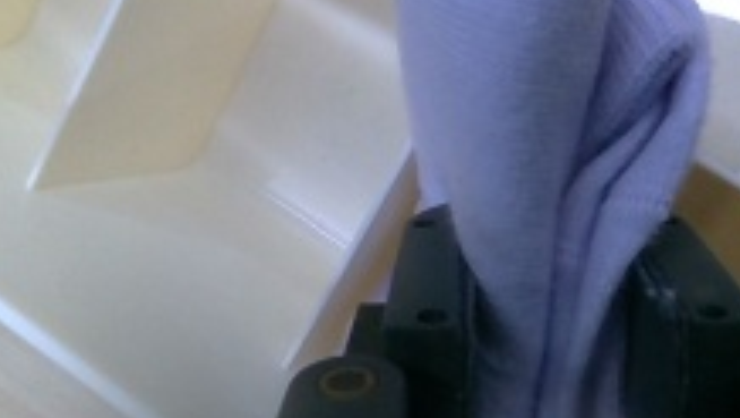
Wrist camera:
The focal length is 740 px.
> Give me the range from the camera to the surface at column 354, row 11. Answer in millimeters.
About 166mm.
> Give me the range from the camera to the surface at column 137, row 239. Answer in millimeters.
About 142mm.
> Give me the range from the camera to the surface at column 422, row 389. Answer in millimeters.
About 74mm.
> Give me the range from the camera to the surface at column 89, row 395. Answer in millimeters.
About 205mm.
> Give me the range from the camera to the surface at column 571, row 355. Answer in millimeters.
About 85mm.
